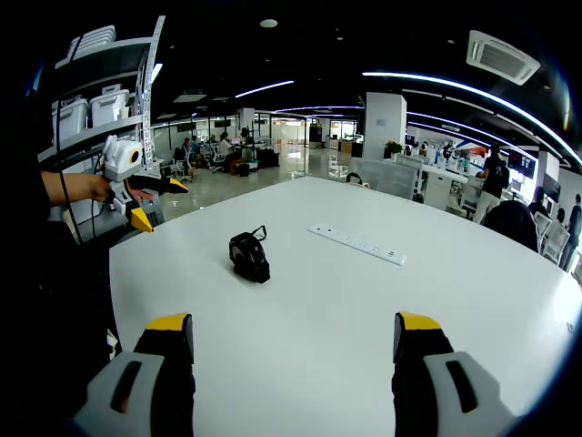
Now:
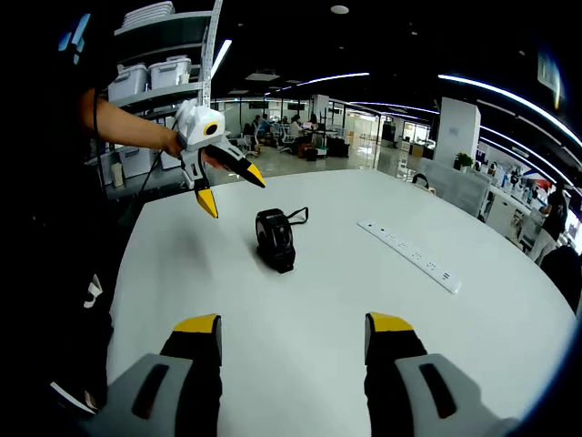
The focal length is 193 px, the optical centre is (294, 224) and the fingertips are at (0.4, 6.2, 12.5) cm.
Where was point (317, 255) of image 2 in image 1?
[283, 263]
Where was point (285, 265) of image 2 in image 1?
[263, 276]
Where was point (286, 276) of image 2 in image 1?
[265, 285]
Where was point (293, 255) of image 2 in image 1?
[267, 267]
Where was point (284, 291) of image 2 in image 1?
[264, 300]
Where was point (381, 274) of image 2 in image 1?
[338, 265]
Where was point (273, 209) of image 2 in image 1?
[242, 234]
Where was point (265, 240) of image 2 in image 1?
[242, 260]
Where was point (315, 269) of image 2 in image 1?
[285, 276]
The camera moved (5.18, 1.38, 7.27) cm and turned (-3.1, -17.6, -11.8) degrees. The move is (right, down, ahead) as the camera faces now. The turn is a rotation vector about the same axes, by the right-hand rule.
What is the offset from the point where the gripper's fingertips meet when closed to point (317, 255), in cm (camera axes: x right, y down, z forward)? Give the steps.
Match in image 1: (283, 263)
Lens distortion: small
With the camera's turn undone = (283, 263) rotated by (3.1, 17.6, 11.8) degrees = (336, 256)
Shift in x = 336 - 317 = 19 px
Pixels from centre = 336 - 294 = 42 px
Depth = (focal length × move right - pixels from centre × move ahead) / shift = (193 × 5.18 - 42 × 7.27) / 19 = (999.74 - 305.34) / 19 = 694.4 / 19 = 36.5 cm
Right of the camera ≈ 4.6 cm
Down from the camera ≈ 5.9 cm
Offset = (right, down, depth) - fingertips = (4.6, 5.9, 36.5) - (0.4, 6.2, 12.5) = (4.2, -0.3, 24.0) cm
Between the fingers? no
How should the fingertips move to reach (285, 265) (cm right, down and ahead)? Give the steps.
Match in image 1: (263, 276)
Lens distortion: too large to triangulate
Estimated depth ≈ 31.2 cm
Right of the camera ≈ -1.4 cm
Down from the camera ≈ 6.8 cm
Offset = (right, down, depth) - fingertips = (-1.4, 6.8, 31.2) - (0.4, 6.2, 12.5) = (-1.8, 0.6, 18.7) cm
Between the fingers? no
